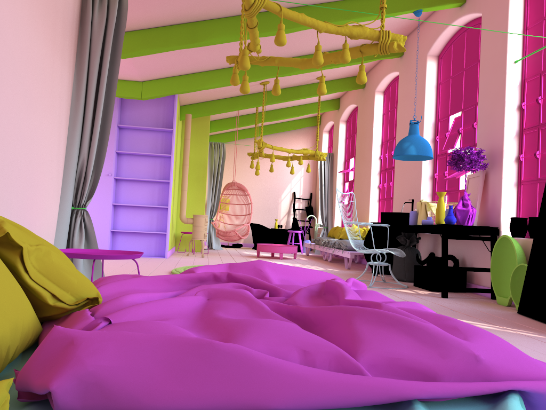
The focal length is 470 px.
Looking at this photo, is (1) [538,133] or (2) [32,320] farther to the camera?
(1) [538,133]

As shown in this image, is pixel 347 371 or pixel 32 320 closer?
pixel 347 371

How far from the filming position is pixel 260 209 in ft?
46.8

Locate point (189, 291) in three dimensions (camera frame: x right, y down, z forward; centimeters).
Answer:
(-35, 34, 199)

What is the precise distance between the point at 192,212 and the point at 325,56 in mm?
6701

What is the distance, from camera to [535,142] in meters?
5.20

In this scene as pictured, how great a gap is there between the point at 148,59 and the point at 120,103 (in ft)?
6.90

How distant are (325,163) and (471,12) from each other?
21.7 feet

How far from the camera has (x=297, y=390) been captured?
3.71 feet

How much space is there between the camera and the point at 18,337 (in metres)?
1.37

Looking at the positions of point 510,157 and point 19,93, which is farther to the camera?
point 510,157

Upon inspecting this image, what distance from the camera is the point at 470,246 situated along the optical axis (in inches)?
234

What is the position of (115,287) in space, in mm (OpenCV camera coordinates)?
(-658, 321, 1974)

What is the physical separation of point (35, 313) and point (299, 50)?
6921 mm

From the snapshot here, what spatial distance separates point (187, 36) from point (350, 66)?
14.9 feet

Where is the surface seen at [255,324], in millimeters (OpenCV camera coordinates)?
(-50, 326, 1356)

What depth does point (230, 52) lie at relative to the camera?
23.8 feet

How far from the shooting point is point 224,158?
12.3 m

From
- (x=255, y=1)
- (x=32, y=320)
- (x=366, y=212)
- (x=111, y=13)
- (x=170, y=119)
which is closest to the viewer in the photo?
(x=32, y=320)

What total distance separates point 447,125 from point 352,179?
5.26m

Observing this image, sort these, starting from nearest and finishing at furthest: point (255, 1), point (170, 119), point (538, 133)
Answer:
point (255, 1) → point (538, 133) → point (170, 119)

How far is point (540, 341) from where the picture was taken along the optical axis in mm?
3266

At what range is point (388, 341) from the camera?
1.36 m
